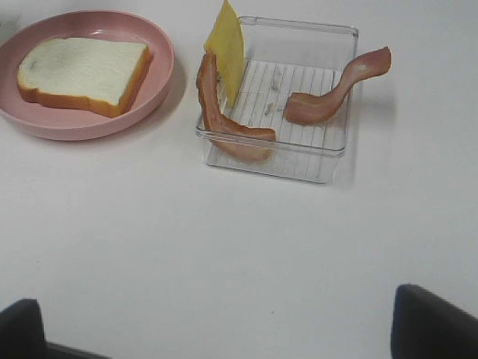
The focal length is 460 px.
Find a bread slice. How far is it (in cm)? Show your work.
Location: (75, 73)
Opposite edges: (22, 62), (140, 82)
Size in pixels = sqrt((140 - 22)^2 + (82 - 62)^2) = 120 px
Actual size ≈ 13.1 cm
Distance from the camera = focal length * actual size / size in pixels = 460 * 13.1 / 120 = 50.2 cm
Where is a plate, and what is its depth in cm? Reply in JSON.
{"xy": [51, 123], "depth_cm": 47.3}
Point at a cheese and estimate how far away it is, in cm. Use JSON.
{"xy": [224, 41], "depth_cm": 44.9}
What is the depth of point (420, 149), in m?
0.440
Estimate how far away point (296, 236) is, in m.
0.387
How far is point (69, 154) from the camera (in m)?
0.454
